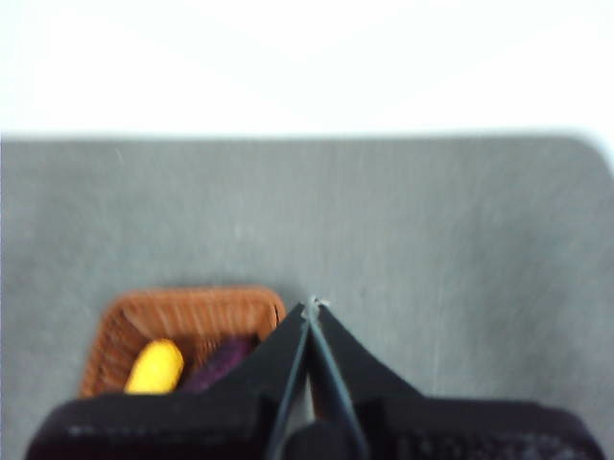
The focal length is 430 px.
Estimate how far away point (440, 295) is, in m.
0.52
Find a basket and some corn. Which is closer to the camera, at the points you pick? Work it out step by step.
Basket: at (197, 318), depth ≈ 47.1 cm
Corn: at (158, 364), depth ≈ 42.4 cm
Depths: 42.4 < 47.1
Closer: corn
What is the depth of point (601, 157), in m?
0.65
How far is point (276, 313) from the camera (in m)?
0.45
